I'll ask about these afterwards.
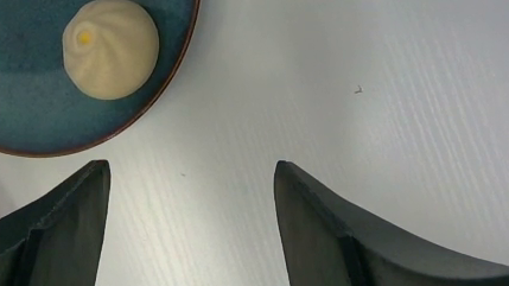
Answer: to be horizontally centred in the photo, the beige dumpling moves right.
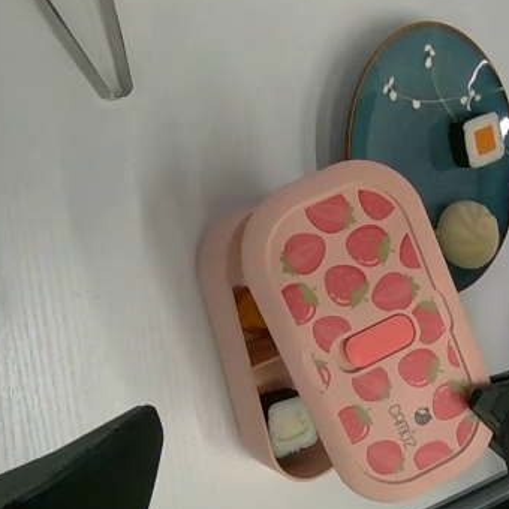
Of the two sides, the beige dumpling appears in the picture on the right.
